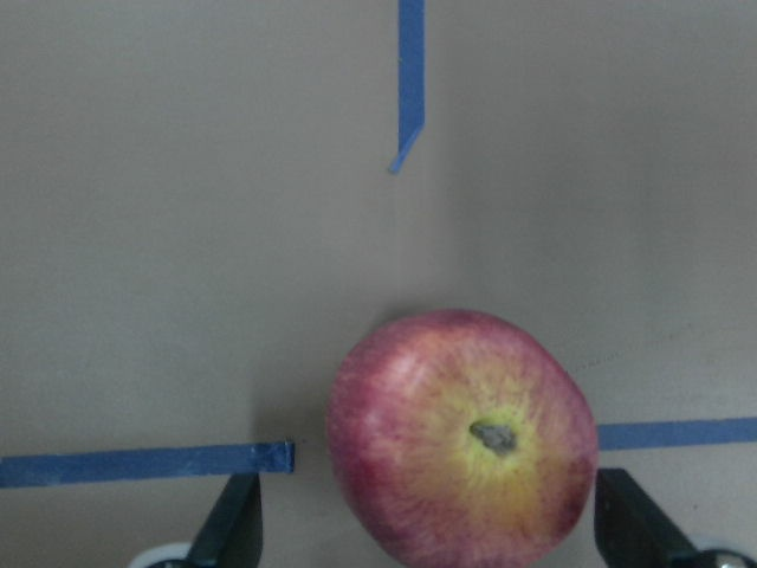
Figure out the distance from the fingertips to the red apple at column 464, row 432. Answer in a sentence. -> From the fingertips, the distance to the red apple at column 464, row 432 comes to 3.3 cm.
